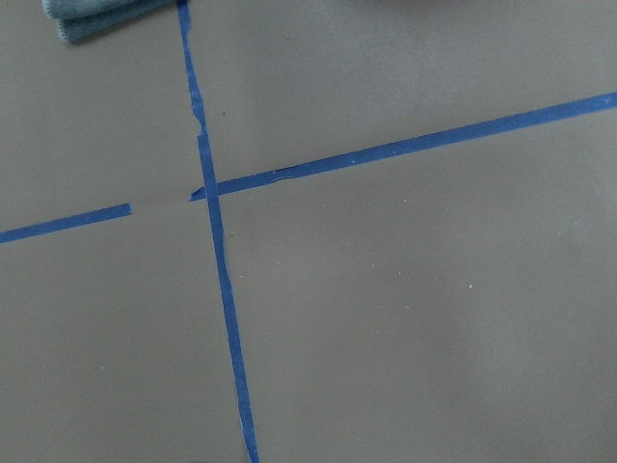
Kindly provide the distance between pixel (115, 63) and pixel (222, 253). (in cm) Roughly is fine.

19 centimetres

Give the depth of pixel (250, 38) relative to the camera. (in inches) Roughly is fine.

14 inches

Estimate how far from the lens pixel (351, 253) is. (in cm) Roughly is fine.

32 centimetres

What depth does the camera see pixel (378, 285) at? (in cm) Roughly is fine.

32 centimetres

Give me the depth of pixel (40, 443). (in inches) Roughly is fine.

15 inches

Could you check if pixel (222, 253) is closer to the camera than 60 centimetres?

yes

